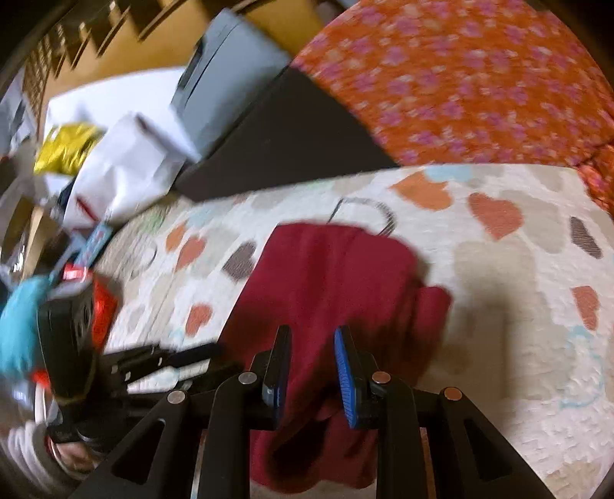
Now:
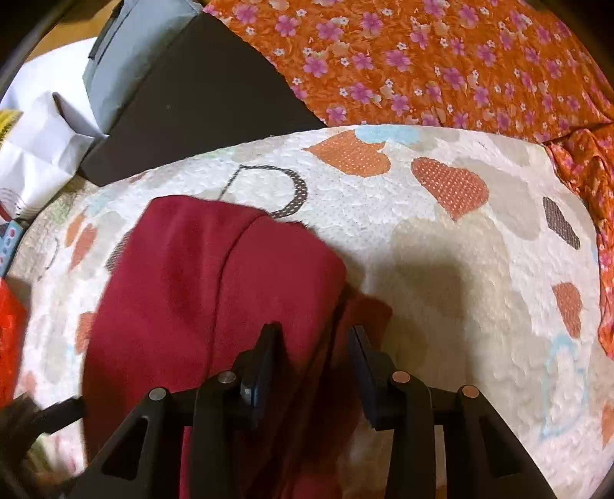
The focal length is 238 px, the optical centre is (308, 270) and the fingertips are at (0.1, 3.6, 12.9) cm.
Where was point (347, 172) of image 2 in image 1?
[422, 206]
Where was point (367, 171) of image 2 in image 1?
[435, 206]
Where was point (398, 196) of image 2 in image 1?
[457, 225]
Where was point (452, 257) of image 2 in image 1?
[493, 269]
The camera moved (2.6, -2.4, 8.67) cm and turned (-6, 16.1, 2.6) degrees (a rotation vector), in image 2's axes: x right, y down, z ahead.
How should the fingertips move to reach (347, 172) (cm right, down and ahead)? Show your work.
In image 1: (422, 206)
Lens distortion: too large to triangulate
Estimated depth ≈ 21.5 cm
Right of the camera ≈ 3.8 cm
Down from the camera ≈ -9.6 cm
Offset = (right, down, depth) − fingertips = (3.8, -9.6, 21.5) − (0.1, 3.6, 12.9) = (3.7, -13.2, 8.6) cm
Between the fingers? no
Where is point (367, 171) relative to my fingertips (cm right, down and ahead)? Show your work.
In image 1: (435, 206)
Lens distortion: too large to triangulate
Estimated depth ≈ 21.2 cm
Right of the camera ≈ 5.7 cm
Down from the camera ≈ -9.7 cm
Offset = (right, down, depth) − fingertips = (5.7, -9.7, 21.2) − (0.1, 3.6, 12.9) = (5.6, -13.3, 8.3) cm
Between the fingers? no
